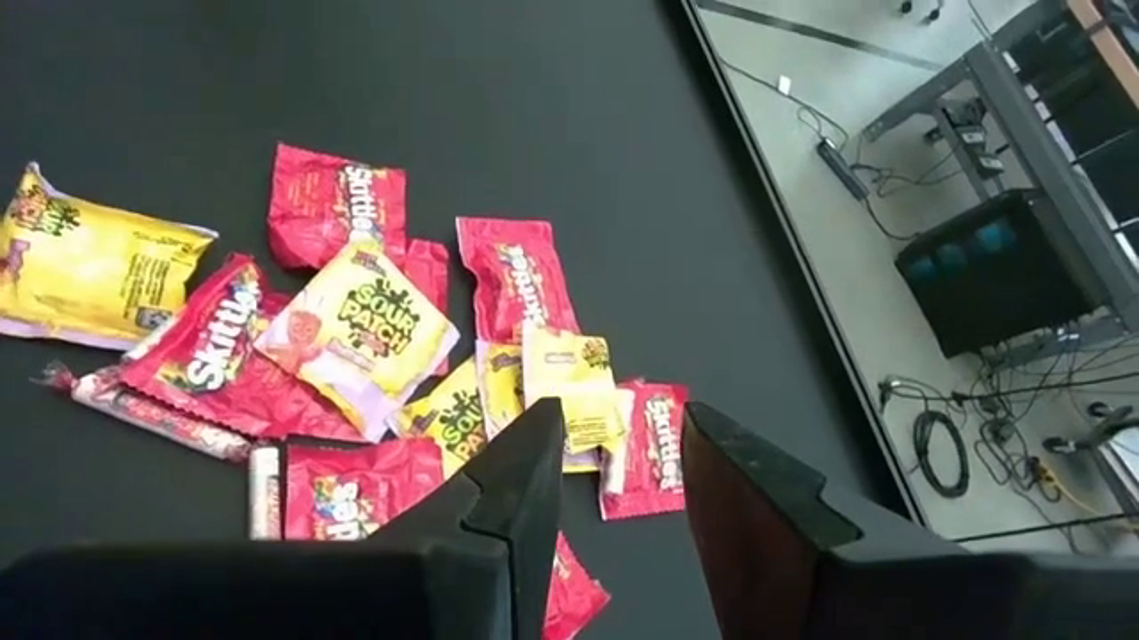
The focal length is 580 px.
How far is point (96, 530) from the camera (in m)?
0.230
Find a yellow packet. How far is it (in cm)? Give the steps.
Pixel: (96, 260)
Edges: (65, 339), (116, 208)
Apparent size = sqrt((116 - 65)^2 + (339 - 208)^2) = 141 px
Real size ≈ 6.3 cm
Depth = focal length * real size / apparent size = 580 * 6.3 / 141 = 25.9 cm
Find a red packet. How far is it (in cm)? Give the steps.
Pixel: (643, 480)
Edges: (642, 514), (646, 382)
Apparent size = sqrt((646 - 642)^2 + (514 - 382)^2) = 132 px
Real size ≈ 8.3 cm
Depth = focal length * real size / apparent size = 580 * 8.3 / 132 = 36.5 cm
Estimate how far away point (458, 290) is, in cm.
35.0
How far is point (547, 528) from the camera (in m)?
0.084
